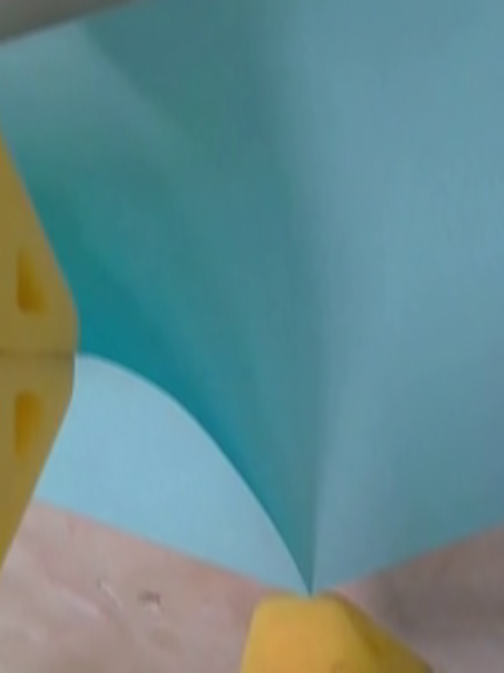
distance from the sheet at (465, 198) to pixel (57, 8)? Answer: 2.5 inches.
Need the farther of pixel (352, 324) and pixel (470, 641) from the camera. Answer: Pixel (470, 641).
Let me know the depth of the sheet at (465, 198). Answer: 5.5 inches.
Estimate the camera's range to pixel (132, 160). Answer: 5.5 inches.
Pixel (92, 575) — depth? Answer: 8.8 inches.
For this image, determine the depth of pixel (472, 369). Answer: 6.3 inches.
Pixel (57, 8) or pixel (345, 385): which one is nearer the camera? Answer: Pixel (57, 8).
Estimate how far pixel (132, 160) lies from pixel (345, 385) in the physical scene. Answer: 2.1 inches.
